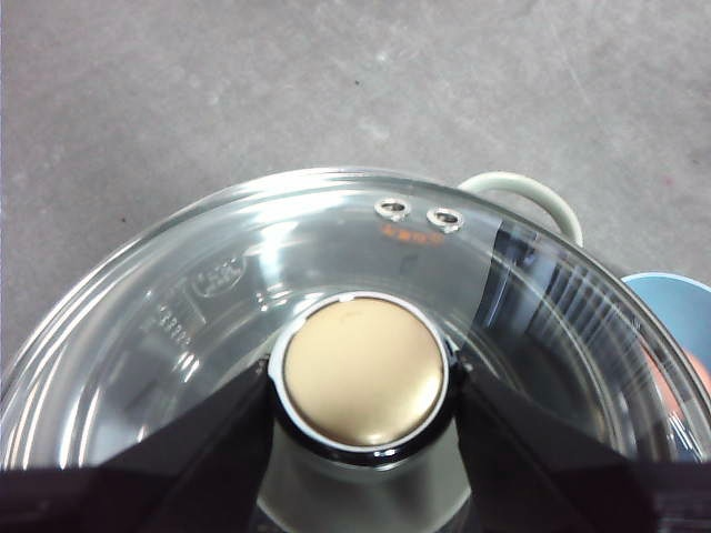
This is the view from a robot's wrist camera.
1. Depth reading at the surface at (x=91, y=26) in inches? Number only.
17.8
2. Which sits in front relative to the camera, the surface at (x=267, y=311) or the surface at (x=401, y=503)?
surface at (x=401, y=503)
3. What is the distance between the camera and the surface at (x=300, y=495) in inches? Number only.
4.6
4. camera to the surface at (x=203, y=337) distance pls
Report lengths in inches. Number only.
8.8
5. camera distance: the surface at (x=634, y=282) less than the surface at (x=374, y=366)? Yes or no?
No
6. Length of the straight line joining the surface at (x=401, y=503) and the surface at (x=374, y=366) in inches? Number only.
1.4
